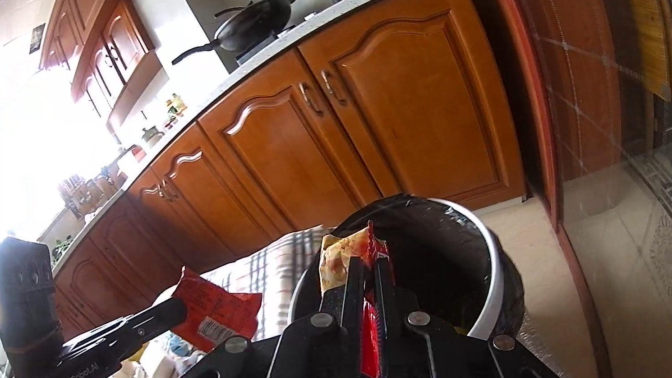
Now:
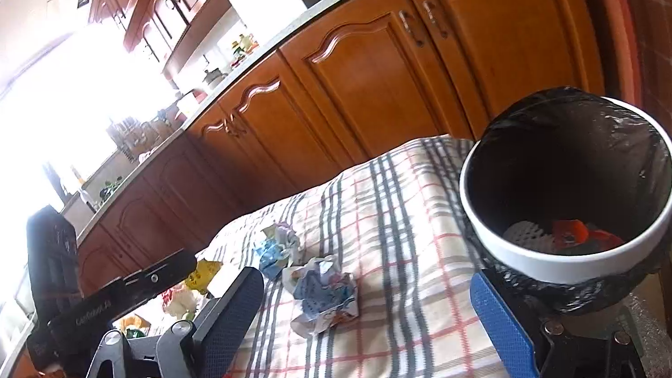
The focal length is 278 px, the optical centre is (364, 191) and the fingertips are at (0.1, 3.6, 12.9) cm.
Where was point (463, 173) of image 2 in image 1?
[300, 285]
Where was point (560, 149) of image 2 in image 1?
[411, 245]
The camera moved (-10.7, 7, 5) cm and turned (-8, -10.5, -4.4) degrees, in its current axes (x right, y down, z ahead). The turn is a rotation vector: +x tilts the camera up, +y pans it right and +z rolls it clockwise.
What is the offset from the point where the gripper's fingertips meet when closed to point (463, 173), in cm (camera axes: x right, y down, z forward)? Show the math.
In image 1: (300, 285)
Lens distortion: too large to triangulate
Depth ≈ 22.3 cm
Right of the camera ≈ 8.4 cm
Down from the camera ≈ -1.5 cm
Offset = (right, down, depth) - fingertips = (8.4, -1.5, 22.3) - (0.1, 3.6, 12.9) = (8.3, -5.1, 9.4) cm
Between the fingers? no
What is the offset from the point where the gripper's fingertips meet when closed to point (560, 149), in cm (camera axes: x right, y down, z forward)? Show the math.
In image 1: (411, 245)
Lens distortion: too large to triangulate
Depth ≈ 24.3 cm
Right of the camera ≈ 21.2 cm
Down from the camera ≈ -4.5 cm
Offset = (right, down, depth) - fingertips = (21.2, -4.5, 24.3) - (0.1, 3.6, 12.9) = (21.1, -8.1, 11.4) cm
Between the fingers? no
